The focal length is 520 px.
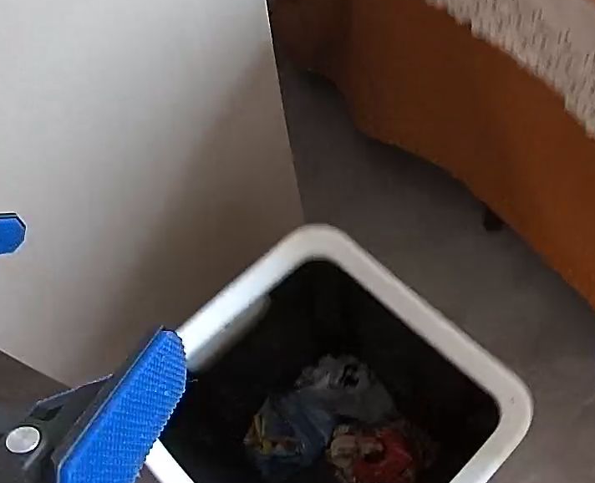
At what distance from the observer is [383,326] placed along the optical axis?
37.1 centimetres

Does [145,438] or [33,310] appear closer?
[145,438]

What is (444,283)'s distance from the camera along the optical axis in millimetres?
656

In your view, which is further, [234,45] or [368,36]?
[368,36]

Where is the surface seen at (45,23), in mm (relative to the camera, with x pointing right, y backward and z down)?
(-143, -239, -112)

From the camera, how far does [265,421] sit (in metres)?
0.506

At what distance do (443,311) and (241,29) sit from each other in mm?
448

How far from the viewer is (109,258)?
417 mm

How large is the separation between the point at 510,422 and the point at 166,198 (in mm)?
304

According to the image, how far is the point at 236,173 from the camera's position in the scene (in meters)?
0.448

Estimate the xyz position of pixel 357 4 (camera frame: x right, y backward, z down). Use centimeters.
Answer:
(5.6, -48.9, -24.3)

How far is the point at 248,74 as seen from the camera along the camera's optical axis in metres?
0.370

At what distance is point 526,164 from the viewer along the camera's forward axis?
446 millimetres

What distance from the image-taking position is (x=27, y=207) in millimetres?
321

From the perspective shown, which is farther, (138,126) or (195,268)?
(195,268)

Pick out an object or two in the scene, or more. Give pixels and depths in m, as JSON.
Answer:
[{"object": "red bag", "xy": [386, 462], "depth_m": 0.472}]

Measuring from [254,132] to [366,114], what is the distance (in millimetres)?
240

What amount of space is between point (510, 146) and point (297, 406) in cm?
32.8
